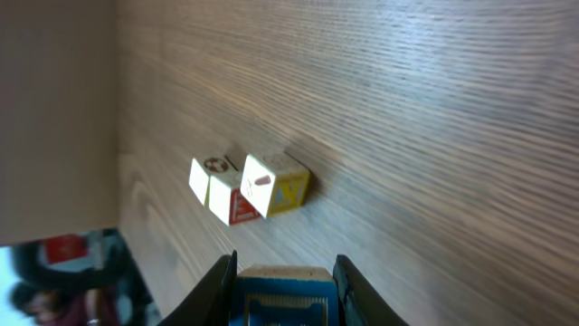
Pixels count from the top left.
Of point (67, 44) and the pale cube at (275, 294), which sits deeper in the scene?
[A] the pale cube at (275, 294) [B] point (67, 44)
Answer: [B]
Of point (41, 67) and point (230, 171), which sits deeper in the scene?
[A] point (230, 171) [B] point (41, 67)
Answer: [B]
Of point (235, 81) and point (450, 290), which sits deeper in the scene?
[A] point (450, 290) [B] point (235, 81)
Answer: [B]
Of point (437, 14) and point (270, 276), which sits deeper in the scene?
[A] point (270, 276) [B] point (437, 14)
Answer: [B]
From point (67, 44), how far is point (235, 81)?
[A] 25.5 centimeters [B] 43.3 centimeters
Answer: [B]
